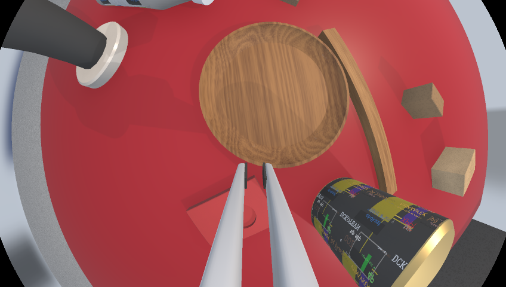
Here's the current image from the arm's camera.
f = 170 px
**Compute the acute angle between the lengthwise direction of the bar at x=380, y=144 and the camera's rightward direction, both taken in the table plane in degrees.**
64°

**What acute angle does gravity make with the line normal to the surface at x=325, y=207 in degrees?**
90°

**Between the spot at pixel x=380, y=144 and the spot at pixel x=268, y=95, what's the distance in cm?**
12.5 cm

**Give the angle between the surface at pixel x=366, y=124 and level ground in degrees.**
90°

